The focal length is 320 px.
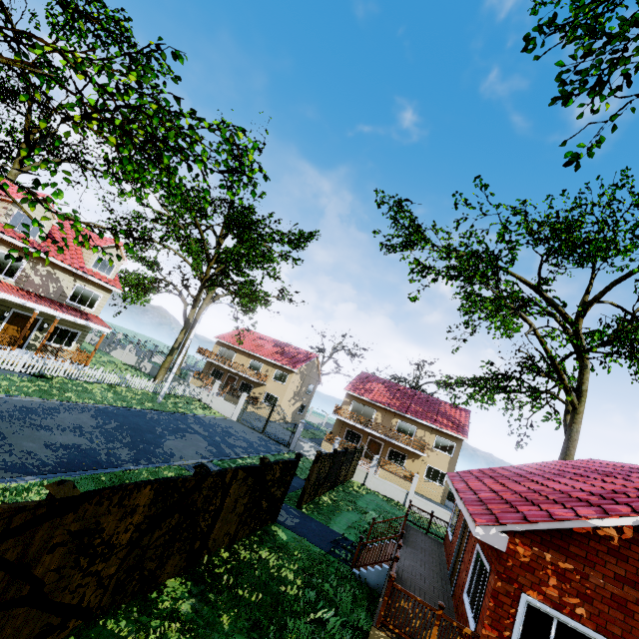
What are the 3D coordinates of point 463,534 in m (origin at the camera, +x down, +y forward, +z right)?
(7.81, 11.60, 5.24)

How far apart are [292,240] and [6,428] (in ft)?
93.8

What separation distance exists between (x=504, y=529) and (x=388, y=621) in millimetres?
3351

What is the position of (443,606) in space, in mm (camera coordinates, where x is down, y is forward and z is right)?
(6219, 6922, 2693)

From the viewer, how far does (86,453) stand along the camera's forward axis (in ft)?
38.4

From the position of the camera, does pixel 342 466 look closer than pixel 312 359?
Yes

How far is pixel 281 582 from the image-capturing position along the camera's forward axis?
28.3ft

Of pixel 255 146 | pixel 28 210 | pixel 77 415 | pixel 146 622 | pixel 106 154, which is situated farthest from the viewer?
pixel 28 210

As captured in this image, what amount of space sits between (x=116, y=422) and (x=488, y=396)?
30.4 m

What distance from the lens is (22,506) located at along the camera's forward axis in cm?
396

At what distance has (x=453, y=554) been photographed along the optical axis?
38.4 feet

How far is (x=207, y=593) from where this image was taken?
23.6 feet

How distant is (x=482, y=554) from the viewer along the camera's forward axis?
26.7ft

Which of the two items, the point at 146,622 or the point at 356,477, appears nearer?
the point at 146,622

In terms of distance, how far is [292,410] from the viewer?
43000mm

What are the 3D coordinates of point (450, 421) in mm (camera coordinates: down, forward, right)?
(10871, 33938, 13946)

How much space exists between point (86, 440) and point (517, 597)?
1474 cm

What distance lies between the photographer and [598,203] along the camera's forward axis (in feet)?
70.1

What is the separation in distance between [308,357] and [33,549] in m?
39.5

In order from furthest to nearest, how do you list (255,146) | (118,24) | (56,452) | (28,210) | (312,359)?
(312,359) → (28,210) → (56,452) → (118,24) → (255,146)

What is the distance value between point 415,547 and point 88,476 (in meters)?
12.5

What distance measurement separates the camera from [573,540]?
6.62 metres

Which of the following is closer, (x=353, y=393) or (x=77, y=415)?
(x=77, y=415)
